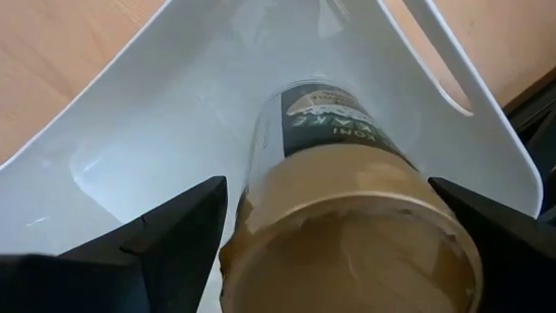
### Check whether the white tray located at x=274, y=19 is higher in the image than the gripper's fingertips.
Yes.

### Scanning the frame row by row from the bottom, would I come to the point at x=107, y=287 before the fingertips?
Yes.

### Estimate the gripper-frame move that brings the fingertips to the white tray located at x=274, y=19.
0.021 meters to the left / 0.051 meters up / 0.074 meters forward.

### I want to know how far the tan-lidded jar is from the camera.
Approximately 0.073 meters.

